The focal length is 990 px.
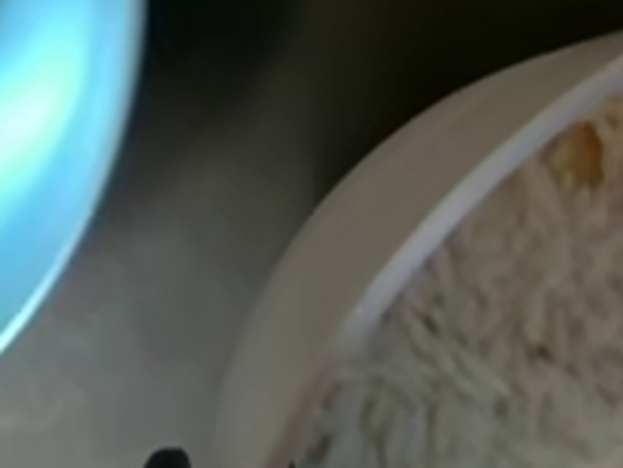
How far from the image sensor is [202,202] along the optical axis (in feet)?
0.517

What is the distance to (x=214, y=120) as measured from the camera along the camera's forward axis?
0.509 feet

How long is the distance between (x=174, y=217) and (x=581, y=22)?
70 mm

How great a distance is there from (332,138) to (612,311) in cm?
5.0

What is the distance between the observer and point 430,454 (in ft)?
0.426

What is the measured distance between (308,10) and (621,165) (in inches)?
2.08

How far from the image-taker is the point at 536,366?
0.131 m

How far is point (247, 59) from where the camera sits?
6.05 inches

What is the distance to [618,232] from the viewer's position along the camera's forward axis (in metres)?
0.130

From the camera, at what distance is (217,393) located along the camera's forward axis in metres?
0.164

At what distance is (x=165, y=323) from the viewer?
0.528ft

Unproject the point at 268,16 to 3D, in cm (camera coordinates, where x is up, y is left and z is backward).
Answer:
(3.4, 0.7, -15.3)

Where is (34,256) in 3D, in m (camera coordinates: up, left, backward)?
(-0.003, 0.035, -0.122)

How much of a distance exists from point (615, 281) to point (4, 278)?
7.9 cm

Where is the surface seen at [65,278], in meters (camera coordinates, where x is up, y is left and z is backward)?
(-0.007, 0.041, -0.159)

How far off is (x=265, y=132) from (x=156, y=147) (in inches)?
0.69

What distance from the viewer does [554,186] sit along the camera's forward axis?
5.10 inches
